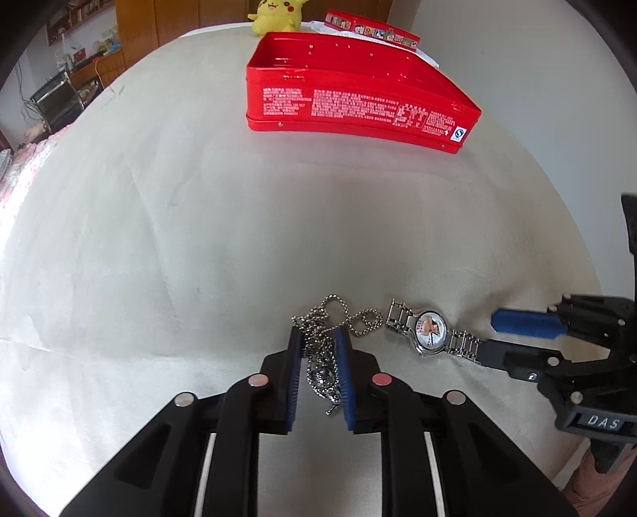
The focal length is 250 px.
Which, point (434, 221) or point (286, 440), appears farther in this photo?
point (434, 221)

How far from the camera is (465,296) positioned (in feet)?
0.52

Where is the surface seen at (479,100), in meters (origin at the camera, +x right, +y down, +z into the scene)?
(0.433, -0.462, 0.428)

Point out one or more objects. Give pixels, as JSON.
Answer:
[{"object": "bunched ball chain", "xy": [325, 350]}]

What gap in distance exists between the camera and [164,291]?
129 millimetres

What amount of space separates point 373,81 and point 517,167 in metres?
0.31

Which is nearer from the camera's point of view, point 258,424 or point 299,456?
point 258,424

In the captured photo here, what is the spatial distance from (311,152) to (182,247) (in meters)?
0.13

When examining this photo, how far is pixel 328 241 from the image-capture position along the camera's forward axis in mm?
160

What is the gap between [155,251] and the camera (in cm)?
13.9

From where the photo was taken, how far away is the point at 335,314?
13.9 cm

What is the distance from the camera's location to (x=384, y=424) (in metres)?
0.07

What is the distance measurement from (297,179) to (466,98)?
0.788ft

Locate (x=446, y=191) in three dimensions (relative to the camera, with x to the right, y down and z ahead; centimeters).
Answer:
(12.3, -7.6, 20.3)

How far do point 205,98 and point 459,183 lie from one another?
1.035ft

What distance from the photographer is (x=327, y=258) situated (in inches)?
6.06

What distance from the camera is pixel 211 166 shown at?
0.17 metres

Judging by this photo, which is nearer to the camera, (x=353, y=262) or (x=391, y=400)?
(x=391, y=400)
